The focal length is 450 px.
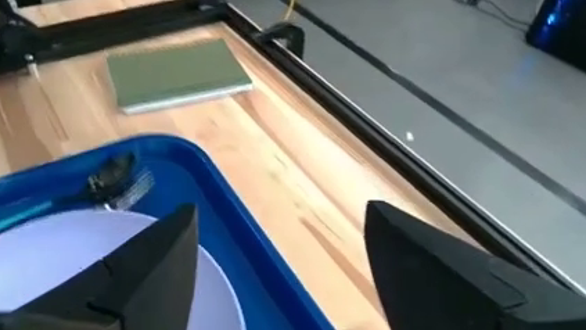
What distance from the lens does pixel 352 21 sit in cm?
247.4

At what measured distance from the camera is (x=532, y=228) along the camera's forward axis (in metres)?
1.58

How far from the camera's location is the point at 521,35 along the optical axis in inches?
101.73

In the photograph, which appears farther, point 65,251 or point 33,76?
point 33,76

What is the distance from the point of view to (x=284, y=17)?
2434mm

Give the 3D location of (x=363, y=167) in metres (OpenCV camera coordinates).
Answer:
(0.079, 0.002, 0.528)

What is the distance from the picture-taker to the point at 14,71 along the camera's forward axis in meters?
0.56

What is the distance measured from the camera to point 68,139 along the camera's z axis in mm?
492

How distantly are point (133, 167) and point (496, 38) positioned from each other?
8.253ft

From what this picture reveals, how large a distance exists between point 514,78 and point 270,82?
1.98 metres

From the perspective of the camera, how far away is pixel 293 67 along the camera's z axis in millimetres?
640

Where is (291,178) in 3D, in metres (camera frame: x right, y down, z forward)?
(-0.003, 0.014, 0.502)

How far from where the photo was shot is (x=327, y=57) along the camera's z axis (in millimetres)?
2184

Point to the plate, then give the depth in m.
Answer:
[29, 265], 0.360 m

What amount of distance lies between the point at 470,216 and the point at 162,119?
14.12 inches

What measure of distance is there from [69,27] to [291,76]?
1.108 feet

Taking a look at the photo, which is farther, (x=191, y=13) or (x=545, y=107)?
(x=545, y=107)

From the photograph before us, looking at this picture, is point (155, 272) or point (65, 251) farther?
point (65, 251)
